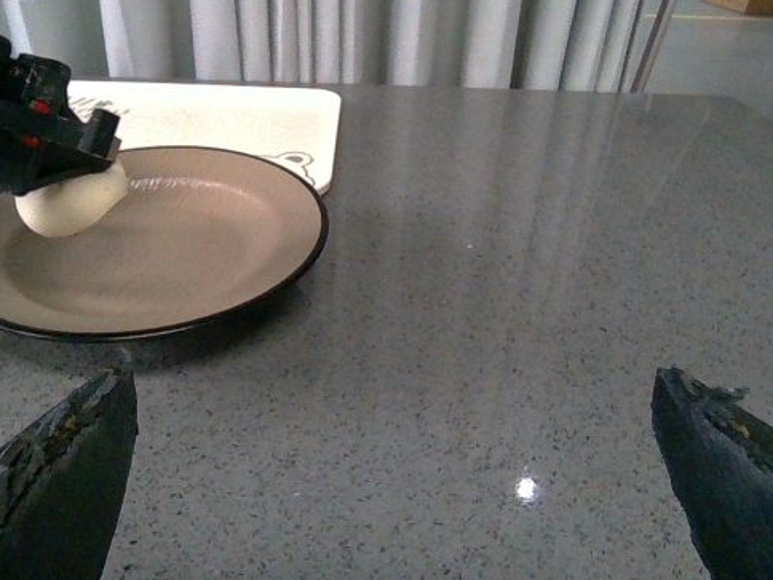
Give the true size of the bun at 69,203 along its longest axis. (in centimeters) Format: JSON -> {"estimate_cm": 5.9}
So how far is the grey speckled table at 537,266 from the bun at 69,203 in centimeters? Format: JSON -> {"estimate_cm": 30.6}
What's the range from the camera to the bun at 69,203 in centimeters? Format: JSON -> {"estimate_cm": 35.2}
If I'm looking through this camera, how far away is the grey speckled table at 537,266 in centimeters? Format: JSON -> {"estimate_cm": 44.4}
